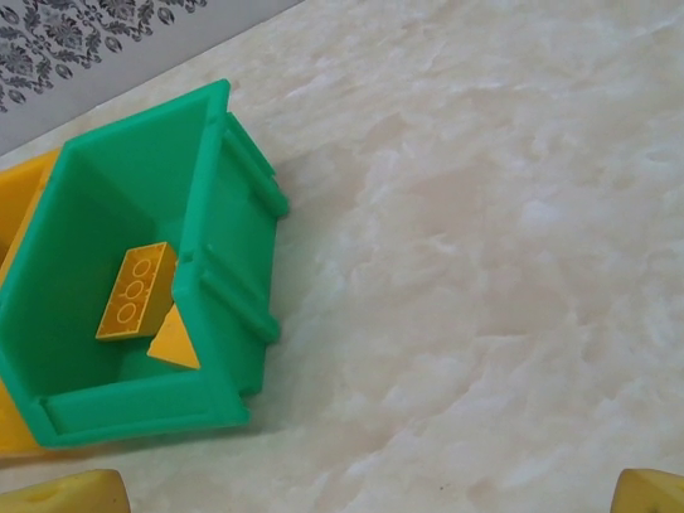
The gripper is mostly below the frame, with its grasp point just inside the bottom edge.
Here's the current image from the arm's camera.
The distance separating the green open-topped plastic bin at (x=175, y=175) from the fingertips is 28.4 cm.
